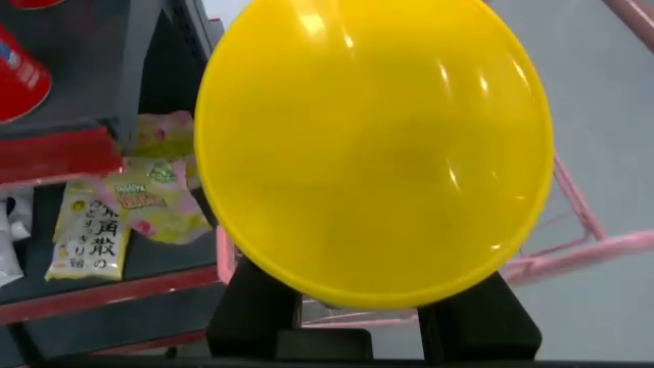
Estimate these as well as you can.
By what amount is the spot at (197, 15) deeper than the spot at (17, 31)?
About 21.6 centimeters
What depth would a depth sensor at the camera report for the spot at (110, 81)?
About 27.0 centimeters
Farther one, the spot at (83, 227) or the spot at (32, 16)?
The spot at (83, 227)
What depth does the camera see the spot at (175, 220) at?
About 57.4 centimeters
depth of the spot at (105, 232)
About 62.2 centimeters
